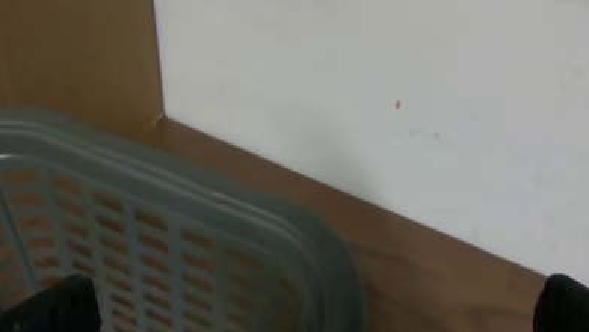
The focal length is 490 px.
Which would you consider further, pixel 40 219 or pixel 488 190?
pixel 488 190

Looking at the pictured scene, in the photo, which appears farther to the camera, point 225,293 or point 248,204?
point 225,293

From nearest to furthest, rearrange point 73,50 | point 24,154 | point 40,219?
point 24,154
point 40,219
point 73,50

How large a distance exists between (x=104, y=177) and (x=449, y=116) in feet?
1.234

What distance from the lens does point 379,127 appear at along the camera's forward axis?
0.599 m

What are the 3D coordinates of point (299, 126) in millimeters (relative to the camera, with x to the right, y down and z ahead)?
(8, -54, 658)

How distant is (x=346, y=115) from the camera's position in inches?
24.03

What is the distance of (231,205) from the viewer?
0.976ft

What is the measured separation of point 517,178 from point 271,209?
14.83 inches

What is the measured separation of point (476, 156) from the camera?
1.845 feet

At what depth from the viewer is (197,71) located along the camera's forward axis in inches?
26.88

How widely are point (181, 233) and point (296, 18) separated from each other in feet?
1.046

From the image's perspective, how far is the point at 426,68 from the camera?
0.522 meters

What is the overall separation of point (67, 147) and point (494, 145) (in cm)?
43.3

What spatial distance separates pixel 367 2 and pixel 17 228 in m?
0.379

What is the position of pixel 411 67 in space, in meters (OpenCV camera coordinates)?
(0.129, -0.109, 0.528)

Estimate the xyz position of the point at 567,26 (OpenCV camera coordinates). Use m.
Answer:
(0.251, -0.128, 0.429)

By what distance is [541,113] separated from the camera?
49.4 cm

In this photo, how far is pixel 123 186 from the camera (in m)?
0.323

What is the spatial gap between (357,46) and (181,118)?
33.2cm

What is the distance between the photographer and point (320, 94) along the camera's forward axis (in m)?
0.608

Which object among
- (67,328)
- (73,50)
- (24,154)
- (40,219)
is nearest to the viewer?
(67,328)
